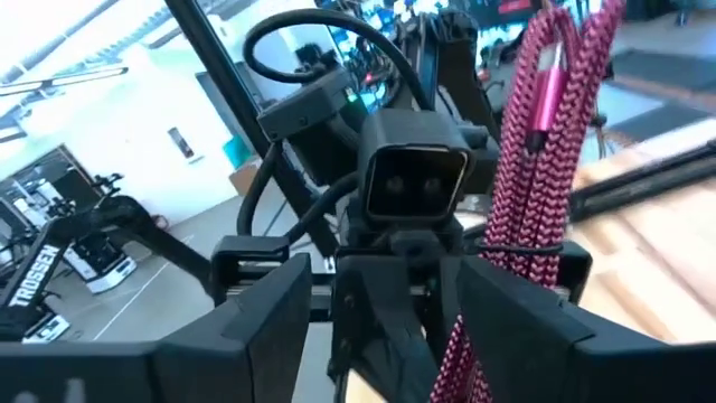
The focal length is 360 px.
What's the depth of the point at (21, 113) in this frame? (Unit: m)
Approximately 4.51 m.
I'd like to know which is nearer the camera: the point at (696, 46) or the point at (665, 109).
The point at (665, 109).
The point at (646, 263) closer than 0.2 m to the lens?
No.
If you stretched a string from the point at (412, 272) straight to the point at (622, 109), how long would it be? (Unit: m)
Approximately 3.33 m.
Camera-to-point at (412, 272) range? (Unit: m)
Approximately 0.17 m.
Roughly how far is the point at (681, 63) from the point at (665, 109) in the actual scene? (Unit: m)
Approximately 0.81 m.
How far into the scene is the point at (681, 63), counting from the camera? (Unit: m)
Approximately 2.88 m.
